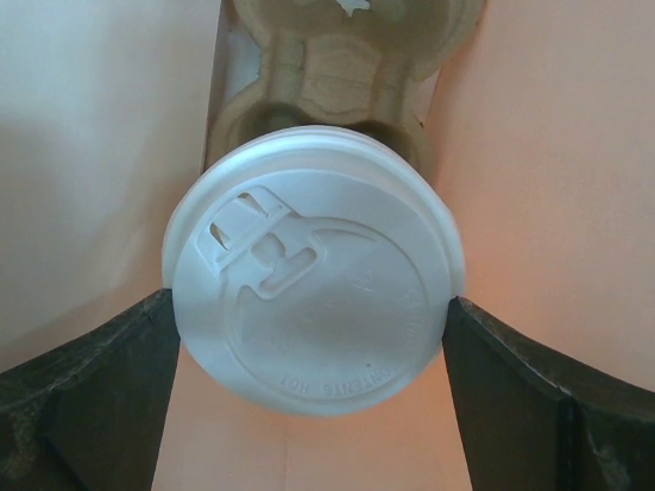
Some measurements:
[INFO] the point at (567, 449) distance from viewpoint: 7.5 cm.
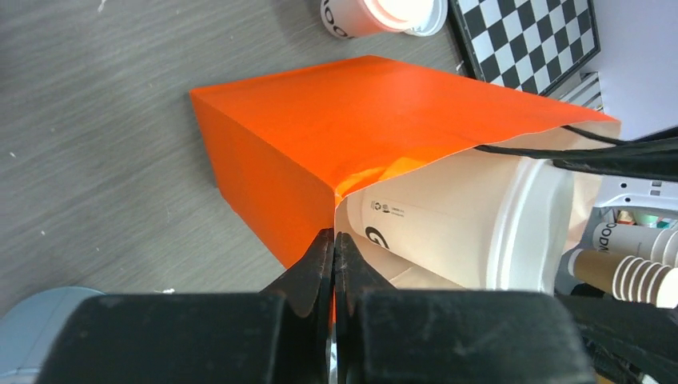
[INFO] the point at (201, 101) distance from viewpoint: 30.8 cm.
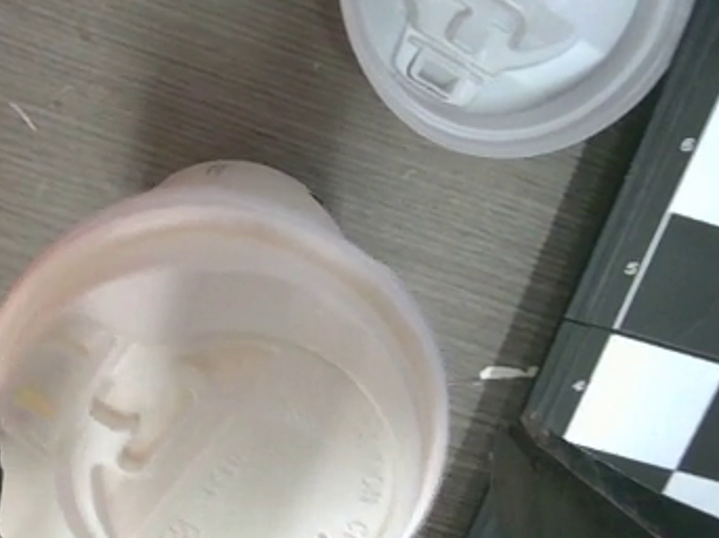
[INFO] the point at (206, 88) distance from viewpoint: 25.3 cm.
